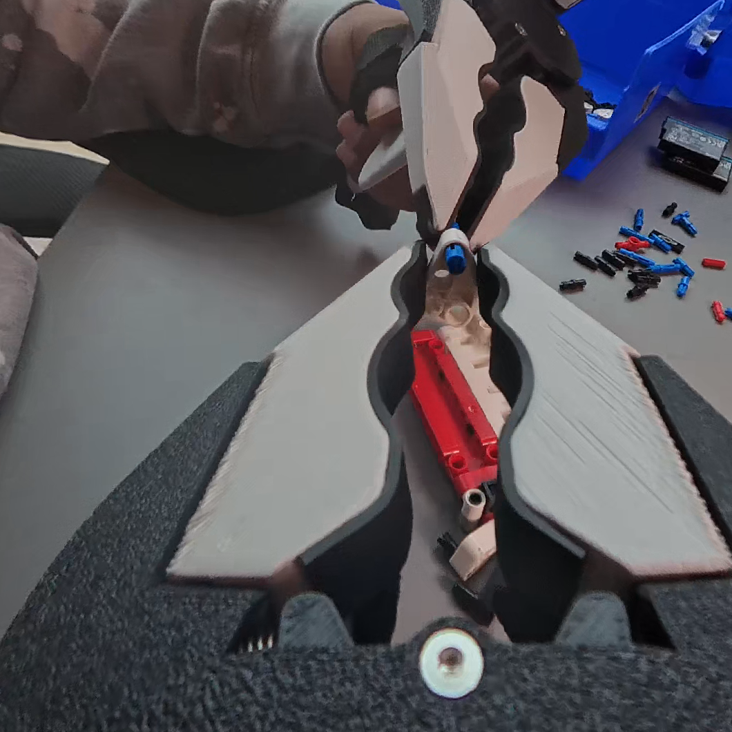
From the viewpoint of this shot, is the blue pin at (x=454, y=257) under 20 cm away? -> Yes
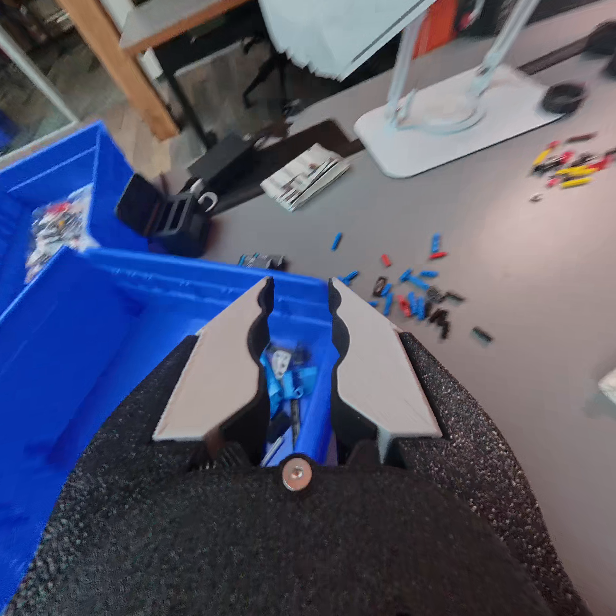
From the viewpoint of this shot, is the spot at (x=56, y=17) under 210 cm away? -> No
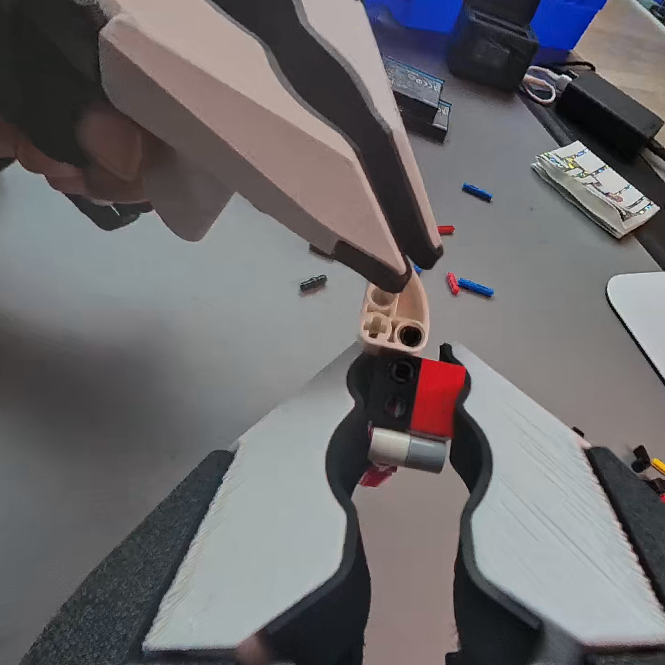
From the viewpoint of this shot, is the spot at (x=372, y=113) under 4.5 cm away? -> No
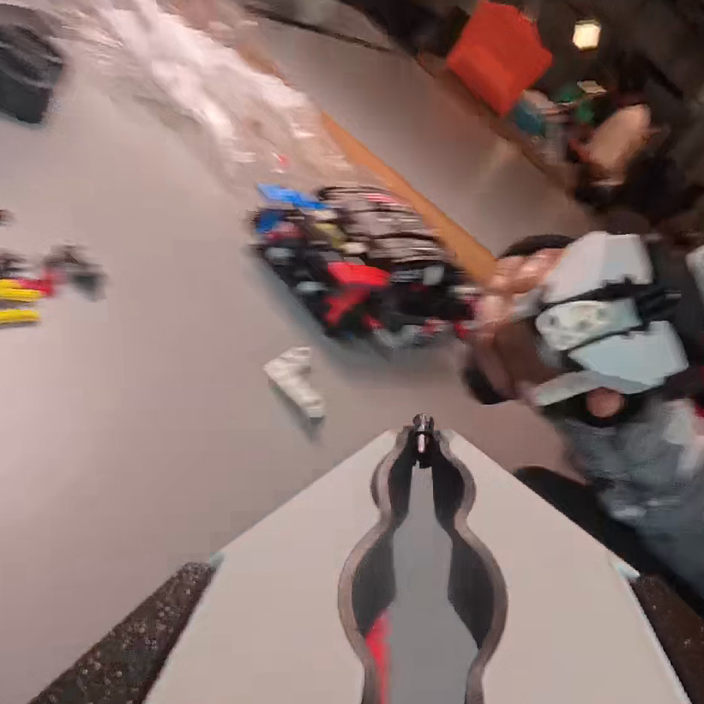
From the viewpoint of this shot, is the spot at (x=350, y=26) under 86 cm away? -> No
